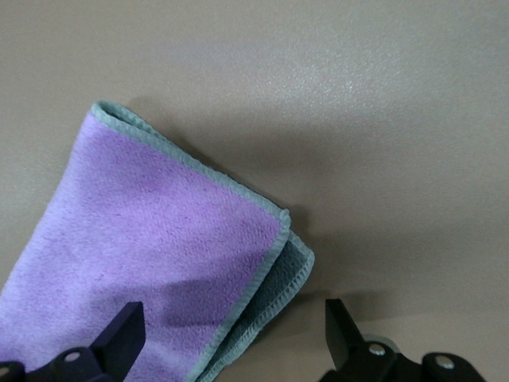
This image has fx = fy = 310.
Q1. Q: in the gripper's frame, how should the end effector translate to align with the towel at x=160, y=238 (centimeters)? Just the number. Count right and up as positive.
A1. [-3.8, 3.7]

